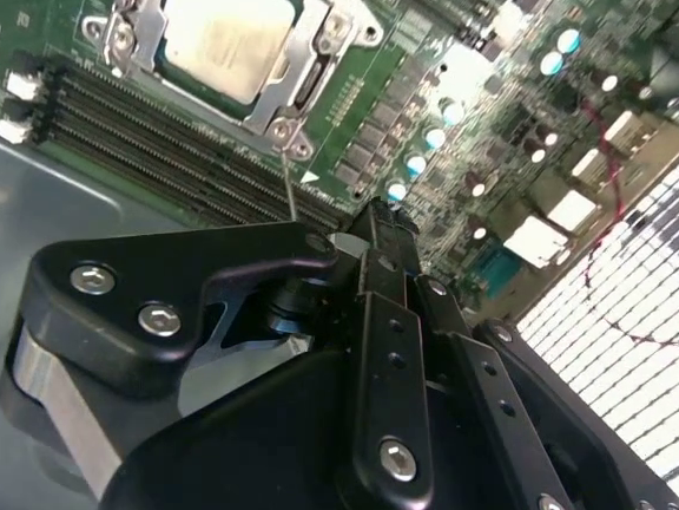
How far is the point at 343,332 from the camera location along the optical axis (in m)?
0.097

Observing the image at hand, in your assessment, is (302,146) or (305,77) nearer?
(305,77)

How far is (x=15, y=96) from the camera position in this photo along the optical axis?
0.186 metres

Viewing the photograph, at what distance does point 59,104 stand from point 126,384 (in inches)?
6.91

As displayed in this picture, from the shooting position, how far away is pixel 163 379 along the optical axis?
0.069 m

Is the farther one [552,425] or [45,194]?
[45,194]

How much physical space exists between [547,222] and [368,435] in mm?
157

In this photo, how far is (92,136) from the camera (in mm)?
206

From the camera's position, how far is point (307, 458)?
0.064 meters

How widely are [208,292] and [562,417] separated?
0.249 feet

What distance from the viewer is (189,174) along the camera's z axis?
8.41 inches

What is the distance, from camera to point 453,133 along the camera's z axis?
200 mm

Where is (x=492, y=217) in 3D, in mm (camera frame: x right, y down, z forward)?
(71, -17, 216)

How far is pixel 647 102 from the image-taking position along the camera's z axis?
182mm

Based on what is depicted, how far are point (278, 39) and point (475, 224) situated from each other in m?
0.116

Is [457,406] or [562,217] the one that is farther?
[562,217]

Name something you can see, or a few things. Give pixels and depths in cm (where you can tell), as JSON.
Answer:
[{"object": "cover", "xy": [146, 14], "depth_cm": 17.6}, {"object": "thin wire lever", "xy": [290, 196]}, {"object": "socket", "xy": [308, 83], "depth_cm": 18.9}, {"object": "cpu", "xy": [229, 34], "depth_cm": 17.7}]

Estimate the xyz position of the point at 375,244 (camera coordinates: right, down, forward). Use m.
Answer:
(0.010, -0.003, 0.131)
